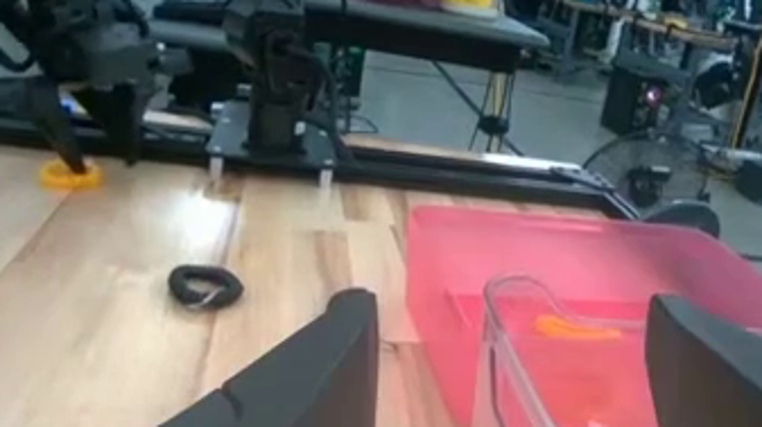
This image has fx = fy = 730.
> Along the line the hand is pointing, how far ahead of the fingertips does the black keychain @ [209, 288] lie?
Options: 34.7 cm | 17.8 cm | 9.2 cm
34.7 cm
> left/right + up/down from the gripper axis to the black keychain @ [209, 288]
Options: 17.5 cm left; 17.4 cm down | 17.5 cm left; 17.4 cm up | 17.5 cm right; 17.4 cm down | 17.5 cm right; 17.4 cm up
17.5 cm left; 17.4 cm down
